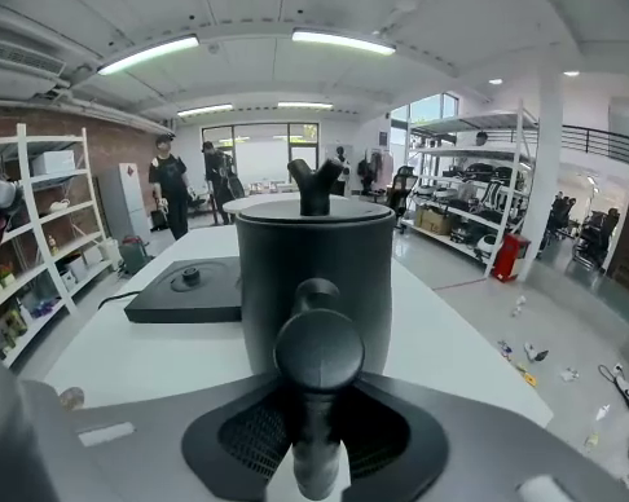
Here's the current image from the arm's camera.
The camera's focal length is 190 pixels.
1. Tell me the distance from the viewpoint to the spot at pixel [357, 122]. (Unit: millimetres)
Its depth is about 4784 millimetres.
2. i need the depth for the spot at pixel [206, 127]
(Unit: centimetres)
About 430 centimetres.
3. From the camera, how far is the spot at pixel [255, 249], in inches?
Roughly 4 inches from the viewpoint.
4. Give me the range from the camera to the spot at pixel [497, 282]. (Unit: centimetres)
Around 165 centimetres.
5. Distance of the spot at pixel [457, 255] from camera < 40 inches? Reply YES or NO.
NO
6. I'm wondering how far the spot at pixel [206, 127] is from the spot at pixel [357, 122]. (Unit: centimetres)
It's about 390 centimetres.
